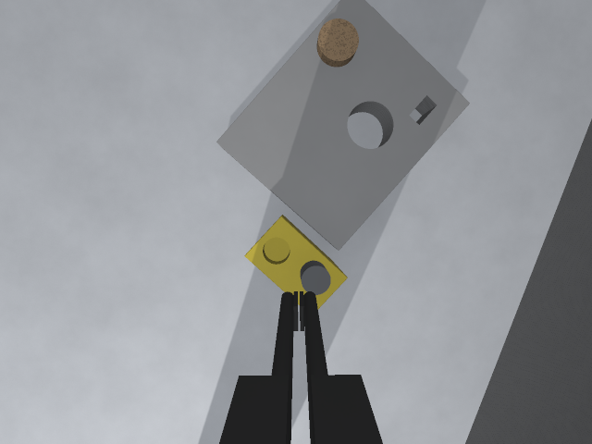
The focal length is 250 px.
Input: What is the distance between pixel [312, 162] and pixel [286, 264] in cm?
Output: 10.1
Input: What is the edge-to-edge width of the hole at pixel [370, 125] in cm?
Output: 4.5
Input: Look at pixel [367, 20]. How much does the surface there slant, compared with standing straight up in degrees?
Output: 90
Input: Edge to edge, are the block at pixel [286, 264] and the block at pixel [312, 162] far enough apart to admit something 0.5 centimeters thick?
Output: yes
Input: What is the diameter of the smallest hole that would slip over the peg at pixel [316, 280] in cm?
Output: 2.1
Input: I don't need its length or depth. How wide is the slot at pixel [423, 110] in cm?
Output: 1.4
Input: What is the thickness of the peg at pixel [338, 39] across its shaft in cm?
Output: 3.7
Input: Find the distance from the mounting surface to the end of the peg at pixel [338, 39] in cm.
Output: 0.9
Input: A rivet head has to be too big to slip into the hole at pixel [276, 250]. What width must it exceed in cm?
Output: 2.1
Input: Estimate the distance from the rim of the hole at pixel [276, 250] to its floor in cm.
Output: 1.2
